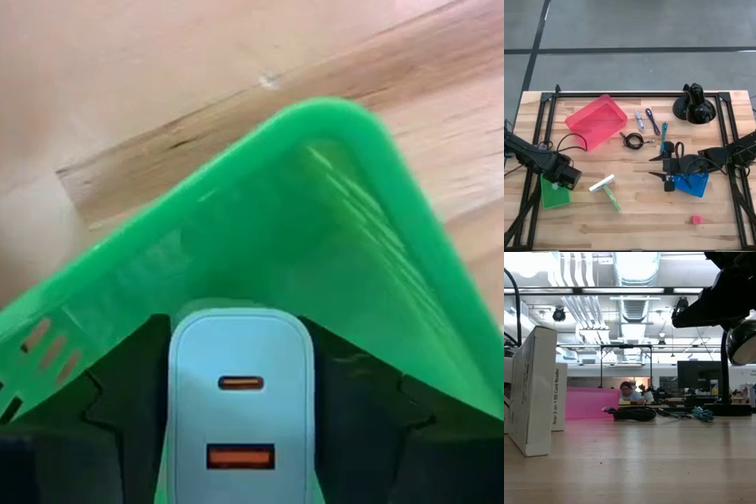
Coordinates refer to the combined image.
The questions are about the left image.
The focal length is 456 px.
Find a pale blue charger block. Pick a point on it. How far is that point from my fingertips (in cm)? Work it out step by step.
Where the fingertips would meet: at (230, 335), depth ~ 11.0 cm
Pale blue charger block: at (237, 399), depth ~ 8.1 cm
Forward = object depth - fingertip depth = 8.1 - 11.0 = -2.9 cm
Right of the fingertips ~ -0.1 cm
Down from the fingertips ~ 0.6 cm
Distance = sqrt(forward**2 + right**2 + down**2) = sqrt((-2.9)**2 + (-0.1)**2 + 0.6**2) = 3.0 cm
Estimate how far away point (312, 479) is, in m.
0.080
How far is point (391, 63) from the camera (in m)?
0.099
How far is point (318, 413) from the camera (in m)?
0.085
